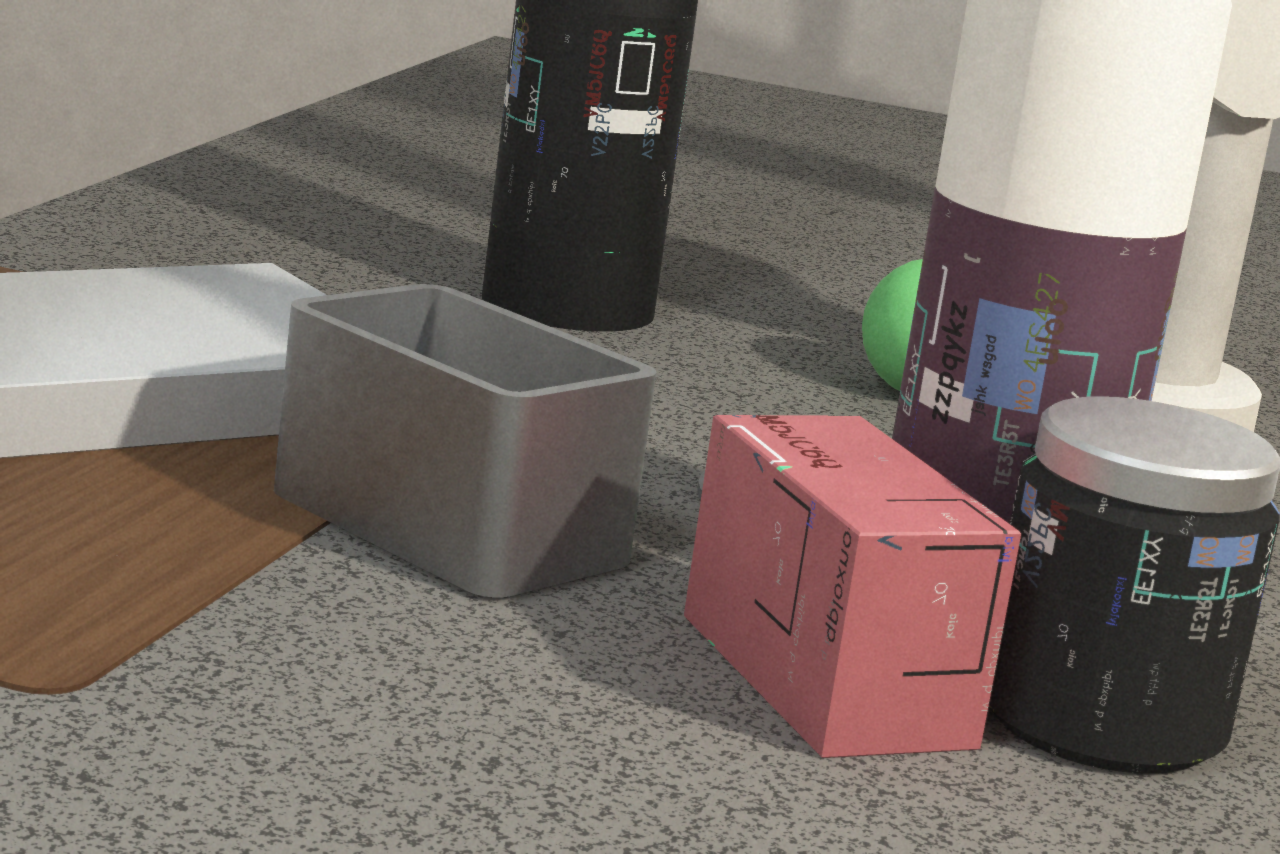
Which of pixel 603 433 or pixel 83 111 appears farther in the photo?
pixel 83 111

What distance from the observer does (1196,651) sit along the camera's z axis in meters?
0.773

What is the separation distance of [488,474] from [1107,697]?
0.221 meters

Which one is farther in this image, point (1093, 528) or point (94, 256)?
point (94, 256)

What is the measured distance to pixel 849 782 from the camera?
2.477ft

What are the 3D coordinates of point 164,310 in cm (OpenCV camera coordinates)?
(-19.9, -4.9, 103.4)

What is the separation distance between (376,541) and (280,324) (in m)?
0.181

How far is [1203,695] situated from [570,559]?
227 mm

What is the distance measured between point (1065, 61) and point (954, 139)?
53 millimetres

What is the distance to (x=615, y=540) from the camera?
0.891m

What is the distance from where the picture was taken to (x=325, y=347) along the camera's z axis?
892 millimetres

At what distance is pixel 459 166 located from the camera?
1.534 m

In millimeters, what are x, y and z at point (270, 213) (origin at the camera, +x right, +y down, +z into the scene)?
(-203, -117, 1352)

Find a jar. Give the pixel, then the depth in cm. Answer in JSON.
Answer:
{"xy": [1135, 583], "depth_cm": 76.5}

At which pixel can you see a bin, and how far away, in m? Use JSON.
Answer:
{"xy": [463, 437], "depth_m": 0.848}

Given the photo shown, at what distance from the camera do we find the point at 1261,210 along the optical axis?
175.0 centimetres

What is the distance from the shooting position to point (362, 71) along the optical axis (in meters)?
4.383

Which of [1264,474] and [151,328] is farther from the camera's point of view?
[151,328]

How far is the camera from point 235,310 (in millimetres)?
1048
